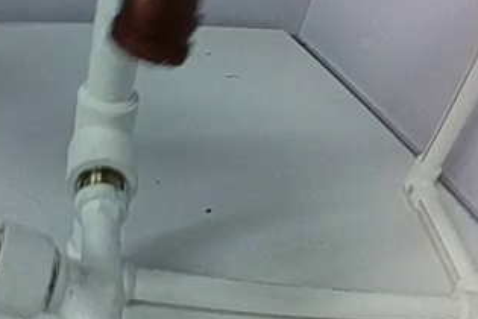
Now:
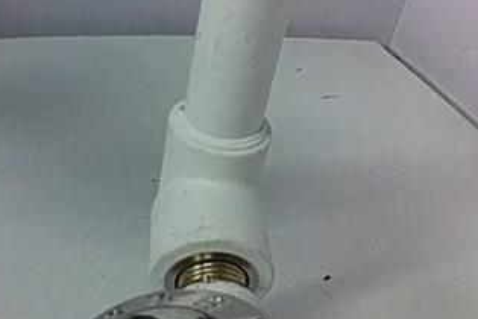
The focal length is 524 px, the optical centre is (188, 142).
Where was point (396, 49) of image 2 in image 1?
[304, 37]
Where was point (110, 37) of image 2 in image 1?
[52, 24]
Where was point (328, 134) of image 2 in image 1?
[227, 106]
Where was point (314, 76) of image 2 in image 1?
[223, 59]
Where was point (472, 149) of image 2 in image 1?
[356, 122]
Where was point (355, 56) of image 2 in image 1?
[263, 43]
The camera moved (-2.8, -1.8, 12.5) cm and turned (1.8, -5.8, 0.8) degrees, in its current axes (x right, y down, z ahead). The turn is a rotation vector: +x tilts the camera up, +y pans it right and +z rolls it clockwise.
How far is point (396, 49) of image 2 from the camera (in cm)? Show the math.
Same point in image 1: (304, 37)
Lens distortion: too large to triangulate
Depth: about 77.7 cm
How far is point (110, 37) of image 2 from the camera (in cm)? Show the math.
Same point in image 1: (52, 24)
Lens distortion: too large to triangulate
Depth: about 61.8 cm
